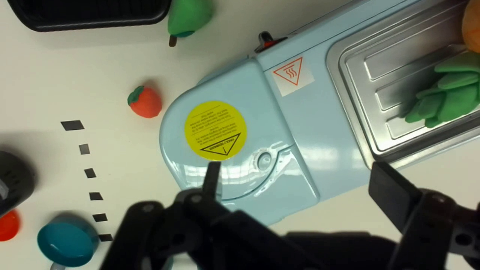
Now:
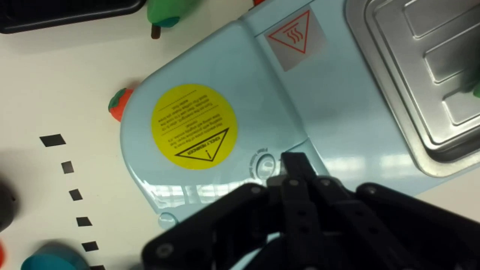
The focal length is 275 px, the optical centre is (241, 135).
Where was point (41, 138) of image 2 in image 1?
[62, 122]
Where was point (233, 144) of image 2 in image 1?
[242, 144]
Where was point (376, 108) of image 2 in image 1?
[342, 125]
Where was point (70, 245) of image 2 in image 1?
[82, 216]
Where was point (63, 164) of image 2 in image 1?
[80, 146]
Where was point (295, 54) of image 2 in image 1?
[290, 85]
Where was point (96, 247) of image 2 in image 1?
[105, 218]
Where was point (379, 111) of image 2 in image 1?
[344, 127]
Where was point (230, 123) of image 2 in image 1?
[241, 130]
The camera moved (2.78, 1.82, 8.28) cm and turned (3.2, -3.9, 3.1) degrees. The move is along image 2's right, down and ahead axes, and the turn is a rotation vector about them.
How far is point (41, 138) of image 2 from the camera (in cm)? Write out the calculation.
Match in image 1: (62, 122)
Lens distortion: small
With the camera's turn undone = (62, 122) rotated by (-3.2, 3.9, -3.1) degrees = (88, 146)
Shift in x = 88 - 41 = 47 px
Pixels from centre = 88 - 241 = -153 px
Depth = (focal length * move right - pixels from centre * move ahead) / shift = (275 * 2.78 - (-153) * 8.28) / 47 = (764.5 - (-1266.84)) / 47 = 2031.34 / 47 = 43.2 cm
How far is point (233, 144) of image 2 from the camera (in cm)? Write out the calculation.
Match in image 1: (242, 144)
Lens distortion: small
With the camera's turn undone = (242, 144) rotated by (-3.2, 3.9, -3.1) degrees = (262, 159)
Shift in x = 262 - 233 = 29 px
Pixels from centre = 262 - 241 = 21 px
Depth = (focal length * move right - pixels from centre * move ahead) / shift = (275 * 2.78 - 21 * 8.28) / 29 = (764.5 - 173.88) / 29 = 590.62 / 29 = 20.4 cm
